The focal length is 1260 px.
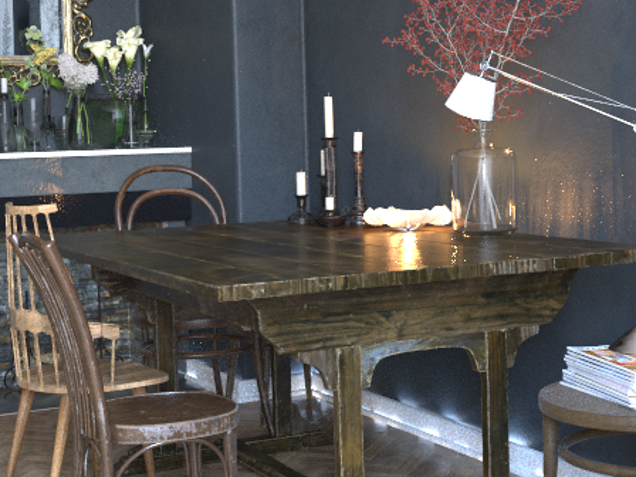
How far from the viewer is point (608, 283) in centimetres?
333

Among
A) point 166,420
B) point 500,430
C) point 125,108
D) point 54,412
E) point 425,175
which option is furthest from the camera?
point 125,108

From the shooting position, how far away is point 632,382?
2.48 metres

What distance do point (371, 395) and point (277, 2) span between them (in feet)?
5.05

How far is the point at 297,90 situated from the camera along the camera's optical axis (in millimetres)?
4883

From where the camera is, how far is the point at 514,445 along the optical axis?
3741 mm

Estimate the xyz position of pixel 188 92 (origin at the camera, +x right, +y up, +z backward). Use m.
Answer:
(-0.54, 0.61, -5.22)

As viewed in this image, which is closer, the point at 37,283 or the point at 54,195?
the point at 37,283

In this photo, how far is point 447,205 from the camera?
402 cm

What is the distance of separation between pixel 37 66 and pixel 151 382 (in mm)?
2449

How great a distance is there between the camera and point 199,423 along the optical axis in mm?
2763

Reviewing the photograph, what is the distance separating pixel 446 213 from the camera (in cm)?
364

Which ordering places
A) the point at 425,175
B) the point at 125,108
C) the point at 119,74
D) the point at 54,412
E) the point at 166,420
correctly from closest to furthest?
the point at 166,420, the point at 425,175, the point at 54,412, the point at 125,108, the point at 119,74

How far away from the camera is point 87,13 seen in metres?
5.61

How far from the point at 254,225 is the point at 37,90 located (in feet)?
6.24

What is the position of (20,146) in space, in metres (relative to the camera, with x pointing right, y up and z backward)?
(-1.27, 0.39, -5.42)

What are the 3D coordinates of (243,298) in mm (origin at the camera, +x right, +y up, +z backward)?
(-145, -117, -2470)

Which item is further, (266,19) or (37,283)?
(266,19)

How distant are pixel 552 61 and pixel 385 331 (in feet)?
3.56

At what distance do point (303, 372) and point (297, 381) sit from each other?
0.05 meters

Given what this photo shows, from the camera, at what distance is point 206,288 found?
250 centimetres

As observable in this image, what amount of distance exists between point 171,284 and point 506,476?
0.93 metres

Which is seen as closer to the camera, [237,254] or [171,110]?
[237,254]
